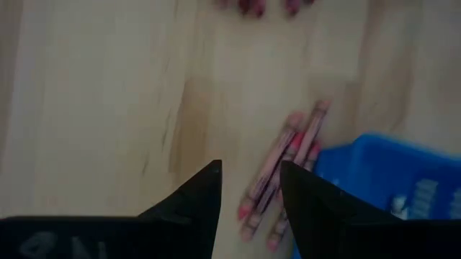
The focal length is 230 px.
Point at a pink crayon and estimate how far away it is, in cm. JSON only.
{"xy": [295, 118], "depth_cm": 18.0}
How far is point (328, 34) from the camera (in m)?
0.182
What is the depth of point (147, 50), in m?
0.162
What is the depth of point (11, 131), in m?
0.151
